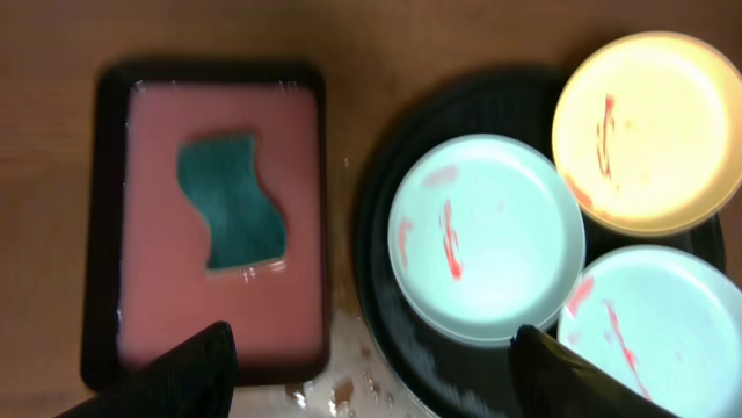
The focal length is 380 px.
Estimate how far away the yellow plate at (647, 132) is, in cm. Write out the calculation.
Physical size ≈ 18.9 cm
Edges: (647, 33), (647, 235)
Apparent size = 235 - 33 = 202 px
Depth = focal length · physical size / apparent size = 380 · 18.9 / 202 = 35.6 cm
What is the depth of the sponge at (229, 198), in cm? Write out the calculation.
Physical size ≈ 11.0 cm
Edges: (210, 139), (251, 263)
Apparent size = √((251 - 210)² + (263 - 139)²) = 131 px
Depth = focal length · physical size / apparent size = 380 · 11.0 / 131 = 31.9 cm
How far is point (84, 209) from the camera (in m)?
0.328
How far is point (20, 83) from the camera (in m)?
0.334
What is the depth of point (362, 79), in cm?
37.0
